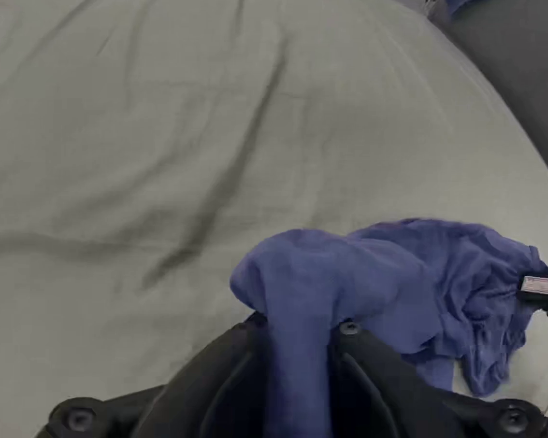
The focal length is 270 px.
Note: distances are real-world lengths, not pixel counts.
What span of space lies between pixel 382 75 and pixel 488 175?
29.4cm

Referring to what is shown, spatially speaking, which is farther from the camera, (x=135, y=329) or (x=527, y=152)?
(x=527, y=152)

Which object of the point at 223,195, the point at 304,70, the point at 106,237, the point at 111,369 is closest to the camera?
the point at 111,369

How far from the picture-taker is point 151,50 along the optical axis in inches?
13.25

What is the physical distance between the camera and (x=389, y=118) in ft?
1.31

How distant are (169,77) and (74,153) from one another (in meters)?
0.16

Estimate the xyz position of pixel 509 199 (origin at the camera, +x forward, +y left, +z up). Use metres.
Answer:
(0.408, -0.459, 0.027)

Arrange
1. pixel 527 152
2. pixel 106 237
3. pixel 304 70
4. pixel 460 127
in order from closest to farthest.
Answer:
pixel 106 237
pixel 304 70
pixel 460 127
pixel 527 152

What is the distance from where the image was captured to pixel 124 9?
14.86 inches

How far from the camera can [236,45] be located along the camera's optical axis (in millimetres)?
387

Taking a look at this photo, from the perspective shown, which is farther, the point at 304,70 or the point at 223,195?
the point at 304,70

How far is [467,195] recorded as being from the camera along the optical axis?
1.216 feet

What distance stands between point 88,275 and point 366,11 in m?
0.96

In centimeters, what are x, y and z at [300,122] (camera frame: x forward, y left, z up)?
(33.8, -3.4, 12.4)

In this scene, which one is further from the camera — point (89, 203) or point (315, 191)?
point (315, 191)

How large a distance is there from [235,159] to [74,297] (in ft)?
0.68

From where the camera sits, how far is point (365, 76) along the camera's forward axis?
0.44 meters

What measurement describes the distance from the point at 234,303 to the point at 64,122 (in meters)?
0.28

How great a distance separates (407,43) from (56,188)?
864mm

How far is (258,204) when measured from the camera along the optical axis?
272 mm

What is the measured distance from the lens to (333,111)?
1.204ft

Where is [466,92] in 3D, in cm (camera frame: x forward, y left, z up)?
(57.8, -53.1, 34.1)

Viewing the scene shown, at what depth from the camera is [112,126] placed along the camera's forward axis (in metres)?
0.27
